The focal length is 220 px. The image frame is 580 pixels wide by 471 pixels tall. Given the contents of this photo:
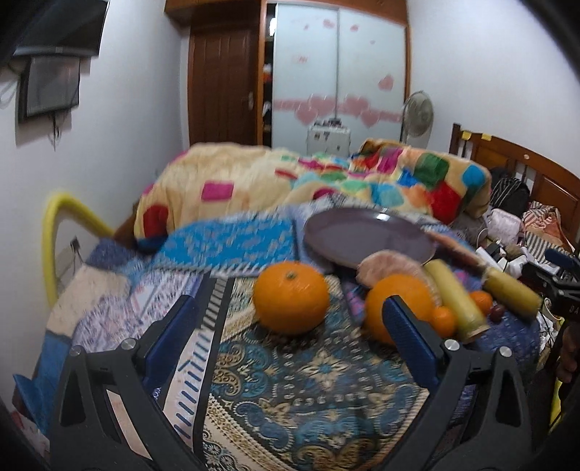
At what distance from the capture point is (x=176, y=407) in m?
0.108

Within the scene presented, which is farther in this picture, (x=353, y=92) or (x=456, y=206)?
(x=353, y=92)

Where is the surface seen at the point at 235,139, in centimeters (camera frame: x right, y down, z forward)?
(-67.4, -114.4, 247.3)

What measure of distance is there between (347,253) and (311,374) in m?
0.173

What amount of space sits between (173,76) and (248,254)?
8.816ft

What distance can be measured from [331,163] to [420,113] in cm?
118.0

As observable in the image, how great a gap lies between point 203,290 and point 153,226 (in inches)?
18.70

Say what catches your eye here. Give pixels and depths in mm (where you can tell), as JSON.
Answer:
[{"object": "colourful quilt", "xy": [326, 181]}, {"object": "empty purple plate", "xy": [370, 241], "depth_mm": 315}, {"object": "yellow hose", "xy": [48, 236]}]

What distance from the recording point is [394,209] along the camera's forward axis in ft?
1.999

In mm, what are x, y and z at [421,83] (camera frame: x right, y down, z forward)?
(1300, -1489, 1550)

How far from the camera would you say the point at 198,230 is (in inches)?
13.69

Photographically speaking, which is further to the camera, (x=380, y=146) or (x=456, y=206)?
(x=380, y=146)

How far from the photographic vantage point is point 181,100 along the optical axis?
215.1 cm

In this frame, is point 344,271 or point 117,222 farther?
point 117,222

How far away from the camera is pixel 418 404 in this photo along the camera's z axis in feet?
0.352

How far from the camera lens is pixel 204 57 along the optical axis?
1905mm

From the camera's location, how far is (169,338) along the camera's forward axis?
0.241 ft

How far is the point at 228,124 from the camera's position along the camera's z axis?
237.4 centimetres
